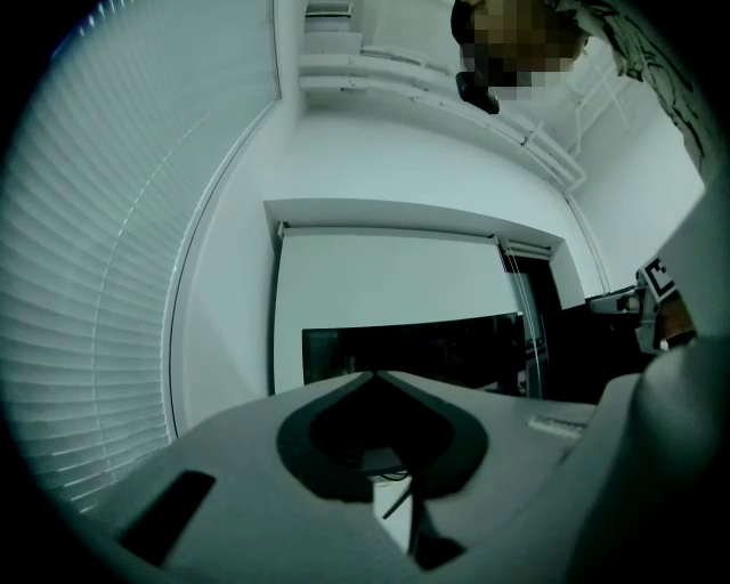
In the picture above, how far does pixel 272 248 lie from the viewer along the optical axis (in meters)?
0.757

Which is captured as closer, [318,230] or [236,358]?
[236,358]

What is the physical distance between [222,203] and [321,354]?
1.640ft

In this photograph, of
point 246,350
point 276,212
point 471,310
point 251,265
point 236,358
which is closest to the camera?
point 236,358

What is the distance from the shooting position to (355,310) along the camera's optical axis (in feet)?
2.290

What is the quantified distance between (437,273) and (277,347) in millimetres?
783

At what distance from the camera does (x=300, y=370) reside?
1.972 feet

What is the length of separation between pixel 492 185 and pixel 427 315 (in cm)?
104.5

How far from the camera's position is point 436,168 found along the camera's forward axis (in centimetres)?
86.1

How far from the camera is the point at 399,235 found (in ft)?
2.750

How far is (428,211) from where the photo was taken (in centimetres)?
77.1

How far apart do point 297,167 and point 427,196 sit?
659 millimetres

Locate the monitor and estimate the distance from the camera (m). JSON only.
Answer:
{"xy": [415, 354], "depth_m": 0.353}

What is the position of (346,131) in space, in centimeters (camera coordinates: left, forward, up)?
(13.9, 88.7, 104.4)

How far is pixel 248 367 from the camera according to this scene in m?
0.502

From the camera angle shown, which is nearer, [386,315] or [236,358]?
[236,358]

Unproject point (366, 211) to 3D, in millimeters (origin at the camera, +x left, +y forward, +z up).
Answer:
(3, 752, 365)

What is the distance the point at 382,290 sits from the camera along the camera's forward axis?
2.427 ft
